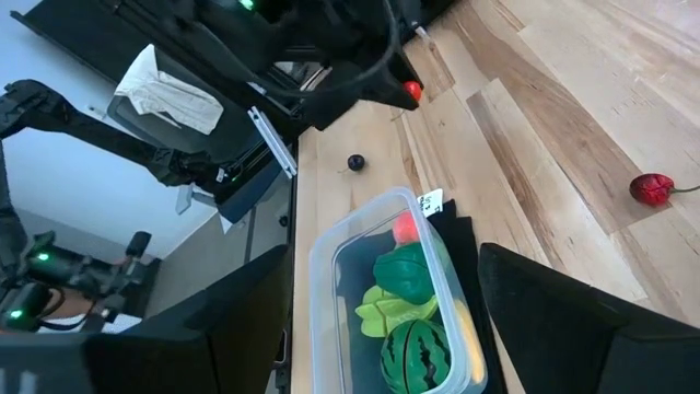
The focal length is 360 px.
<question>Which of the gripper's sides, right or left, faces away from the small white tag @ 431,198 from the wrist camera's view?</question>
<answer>Left</answer>
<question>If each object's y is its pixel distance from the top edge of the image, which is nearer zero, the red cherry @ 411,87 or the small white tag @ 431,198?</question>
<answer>The red cherry</answer>
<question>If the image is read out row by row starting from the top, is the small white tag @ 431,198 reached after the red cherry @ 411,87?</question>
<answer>Yes</answer>
